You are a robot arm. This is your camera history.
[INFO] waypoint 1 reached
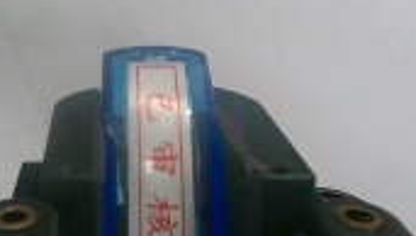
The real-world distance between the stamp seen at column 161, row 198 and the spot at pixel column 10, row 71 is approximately 32.2 cm.
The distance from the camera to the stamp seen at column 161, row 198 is 8.2 cm.
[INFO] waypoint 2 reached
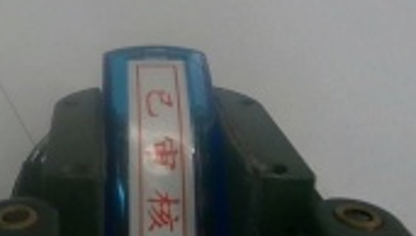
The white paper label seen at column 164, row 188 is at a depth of 8.4 cm.
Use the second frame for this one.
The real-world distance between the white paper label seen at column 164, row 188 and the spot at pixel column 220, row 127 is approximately 1.4 cm.
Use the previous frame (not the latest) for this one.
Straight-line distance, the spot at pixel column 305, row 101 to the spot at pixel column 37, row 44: 19.9 cm.
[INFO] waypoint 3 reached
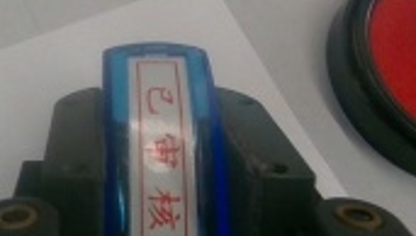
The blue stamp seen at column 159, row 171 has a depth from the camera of 8.4 cm.
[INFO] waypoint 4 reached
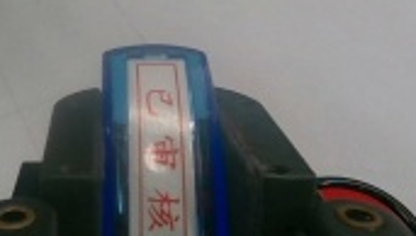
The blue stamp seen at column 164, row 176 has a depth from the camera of 8.1 cm.
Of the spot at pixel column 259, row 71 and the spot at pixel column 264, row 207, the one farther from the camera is the spot at pixel column 259, row 71.
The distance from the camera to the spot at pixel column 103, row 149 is 8.1 cm.
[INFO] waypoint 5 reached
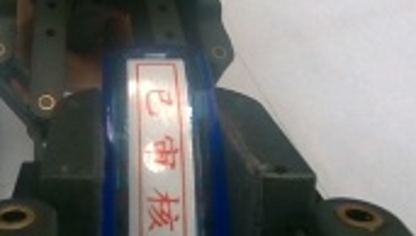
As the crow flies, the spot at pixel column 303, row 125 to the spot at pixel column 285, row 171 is 27.4 cm.
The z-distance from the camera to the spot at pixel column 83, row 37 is 18.3 cm.
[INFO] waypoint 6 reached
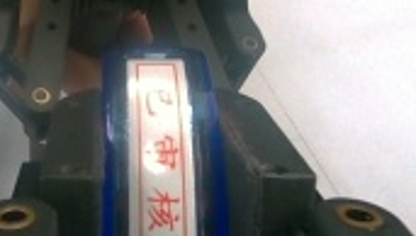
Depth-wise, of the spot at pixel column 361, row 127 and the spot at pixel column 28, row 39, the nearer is the spot at pixel column 28, row 39.
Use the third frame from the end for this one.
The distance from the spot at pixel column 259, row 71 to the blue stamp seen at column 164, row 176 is 25.3 cm.
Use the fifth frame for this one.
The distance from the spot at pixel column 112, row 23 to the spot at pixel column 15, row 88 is 4.8 cm.
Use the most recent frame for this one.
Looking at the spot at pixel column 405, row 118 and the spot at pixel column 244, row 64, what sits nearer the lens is the spot at pixel column 244, row 64.
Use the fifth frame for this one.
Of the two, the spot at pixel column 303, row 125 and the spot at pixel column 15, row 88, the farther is the spot at pixel column 303, row 125.
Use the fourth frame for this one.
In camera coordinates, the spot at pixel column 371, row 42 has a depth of 35.2 cm.
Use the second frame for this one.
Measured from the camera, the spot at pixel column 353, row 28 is 19.9 cm away.
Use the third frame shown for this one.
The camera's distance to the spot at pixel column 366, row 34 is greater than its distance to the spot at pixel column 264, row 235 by 8.0 cm.
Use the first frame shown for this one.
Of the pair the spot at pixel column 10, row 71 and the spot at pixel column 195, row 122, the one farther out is the spot at pixel column 10, row 71.
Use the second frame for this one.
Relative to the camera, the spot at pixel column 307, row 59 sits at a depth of 18.8 cm.
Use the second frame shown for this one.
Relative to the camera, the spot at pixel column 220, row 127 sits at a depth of 9.0 cm.
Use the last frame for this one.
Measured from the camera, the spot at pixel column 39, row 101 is 13.6 cm away.
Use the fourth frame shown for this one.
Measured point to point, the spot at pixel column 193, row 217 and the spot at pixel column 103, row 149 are 1.7 cm apart.
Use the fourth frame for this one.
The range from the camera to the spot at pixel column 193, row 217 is 8.1 cm.
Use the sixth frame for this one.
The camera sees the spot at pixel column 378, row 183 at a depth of 31.8 cm.
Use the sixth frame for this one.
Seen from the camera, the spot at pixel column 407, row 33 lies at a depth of 42.2 cm.
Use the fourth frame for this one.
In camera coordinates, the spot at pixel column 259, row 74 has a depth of 32.7 cm.
